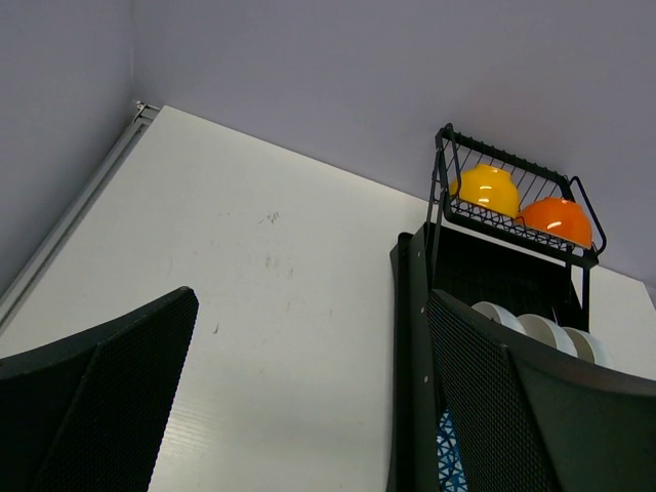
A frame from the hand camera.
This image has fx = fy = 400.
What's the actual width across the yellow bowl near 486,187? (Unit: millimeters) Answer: Probably around 91 mm.
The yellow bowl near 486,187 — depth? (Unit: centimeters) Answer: That's 57.6 cm.
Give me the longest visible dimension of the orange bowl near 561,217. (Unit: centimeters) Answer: Around 9.6 cm long.
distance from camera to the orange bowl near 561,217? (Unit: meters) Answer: Somewhere near 0.590 m.
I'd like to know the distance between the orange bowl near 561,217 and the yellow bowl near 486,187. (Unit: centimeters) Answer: About 12.6 cm.
